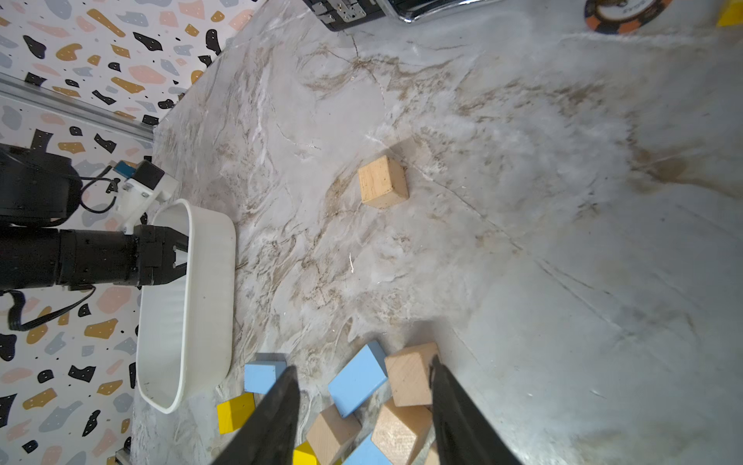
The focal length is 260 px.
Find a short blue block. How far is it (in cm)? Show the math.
Location: (362, 375)
Edge pixels: (334, 403), (385, 353)
Size in the image = √((385 − 334)² + (403 − 353)²) = 71 px
True size ≈ 6.4 cm
Depth = focal length × true size / size in the image = 260 × 6.4 / 71 = 23.4 cm
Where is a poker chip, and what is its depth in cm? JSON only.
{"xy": [612, 16], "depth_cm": 15.5}
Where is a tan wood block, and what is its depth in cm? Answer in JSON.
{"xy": [408, 364], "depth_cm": 17.6}
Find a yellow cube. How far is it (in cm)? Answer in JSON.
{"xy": [236, 410], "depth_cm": 29.8}
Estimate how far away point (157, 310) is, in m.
0.404
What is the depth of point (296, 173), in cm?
31.6
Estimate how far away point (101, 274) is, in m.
0.285
